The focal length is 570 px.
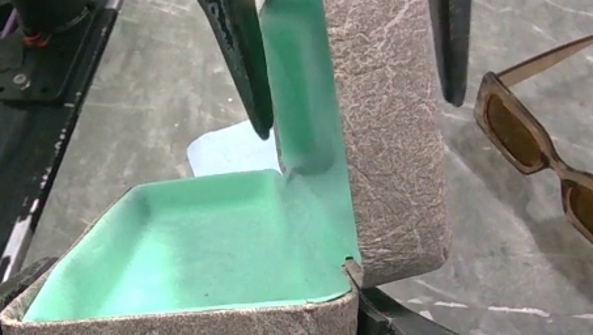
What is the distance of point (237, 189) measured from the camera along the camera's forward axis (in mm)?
234

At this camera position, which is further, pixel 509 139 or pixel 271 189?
pixel 509 139

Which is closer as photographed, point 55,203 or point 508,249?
point 508,249

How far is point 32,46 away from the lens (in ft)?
1.53

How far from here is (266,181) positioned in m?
0.24

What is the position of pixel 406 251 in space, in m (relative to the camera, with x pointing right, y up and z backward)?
(0.019, -0.015, -0.101)

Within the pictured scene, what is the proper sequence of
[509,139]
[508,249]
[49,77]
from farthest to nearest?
[49,77] → [509,139] → [508,249]

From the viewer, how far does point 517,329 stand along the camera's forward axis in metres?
0.32

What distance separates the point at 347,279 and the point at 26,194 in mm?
345

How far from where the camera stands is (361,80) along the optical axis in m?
0.10

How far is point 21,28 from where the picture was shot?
1.537 ft

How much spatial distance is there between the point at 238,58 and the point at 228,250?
0.06 metres

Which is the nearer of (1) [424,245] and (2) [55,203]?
(1) [424,245]

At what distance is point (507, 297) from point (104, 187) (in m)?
0.26

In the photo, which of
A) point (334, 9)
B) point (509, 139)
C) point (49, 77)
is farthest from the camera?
point (49, 77)

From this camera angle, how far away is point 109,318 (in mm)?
94

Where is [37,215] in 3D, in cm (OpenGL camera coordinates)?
(-18.1, -3.3, -37.6)

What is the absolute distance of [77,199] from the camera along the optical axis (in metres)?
0.38

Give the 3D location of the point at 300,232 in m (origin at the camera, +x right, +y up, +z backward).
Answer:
(0.001, -0.018, -0.158)

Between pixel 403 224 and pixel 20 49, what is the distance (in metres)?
0.46

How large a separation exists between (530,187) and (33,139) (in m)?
0.35

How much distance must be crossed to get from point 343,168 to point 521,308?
0.26m

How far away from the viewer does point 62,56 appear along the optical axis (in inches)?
17.88
